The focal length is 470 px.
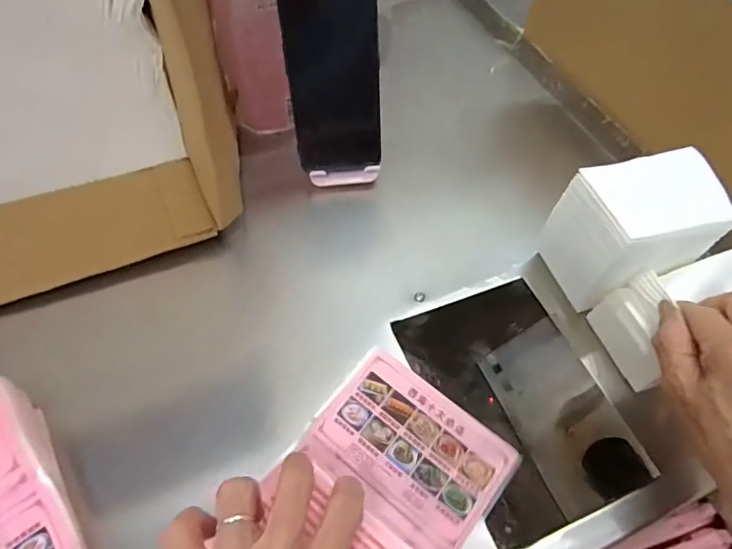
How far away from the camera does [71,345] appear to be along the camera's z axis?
617 millimetres

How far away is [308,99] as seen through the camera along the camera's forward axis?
41.3 cm

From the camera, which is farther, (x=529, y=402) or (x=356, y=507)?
(x=529, y=402)

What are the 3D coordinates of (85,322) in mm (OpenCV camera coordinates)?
(-357, 61, 624)

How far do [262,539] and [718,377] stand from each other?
26.1cm

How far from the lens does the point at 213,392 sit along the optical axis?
2.554 ft

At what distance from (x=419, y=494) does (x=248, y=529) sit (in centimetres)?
11.2

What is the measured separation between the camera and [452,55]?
594mm

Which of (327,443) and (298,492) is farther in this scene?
(327,443)

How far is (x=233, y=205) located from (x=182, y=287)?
0.352 m

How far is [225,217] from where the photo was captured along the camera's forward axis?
0.410 m

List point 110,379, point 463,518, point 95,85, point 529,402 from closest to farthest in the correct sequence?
point 463,518, point 529,402, point 110,379, point 95,85

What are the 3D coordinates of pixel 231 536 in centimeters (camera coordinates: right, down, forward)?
(-6.6, 12.9, 23.7)

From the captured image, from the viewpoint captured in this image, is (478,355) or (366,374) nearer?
(366,374)

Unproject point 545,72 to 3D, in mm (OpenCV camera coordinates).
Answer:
(214, -240, 555)

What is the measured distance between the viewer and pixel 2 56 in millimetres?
686

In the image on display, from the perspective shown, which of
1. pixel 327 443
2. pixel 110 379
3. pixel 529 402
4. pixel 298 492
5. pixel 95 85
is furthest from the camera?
pixel 95 85

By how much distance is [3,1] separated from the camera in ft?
2.200

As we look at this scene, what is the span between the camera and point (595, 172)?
33.4 centimetres

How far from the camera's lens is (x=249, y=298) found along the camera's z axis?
789mm

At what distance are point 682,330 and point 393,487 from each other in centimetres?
21.0

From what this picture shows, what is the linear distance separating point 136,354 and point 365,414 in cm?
48.9

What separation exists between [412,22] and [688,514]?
61.8cm
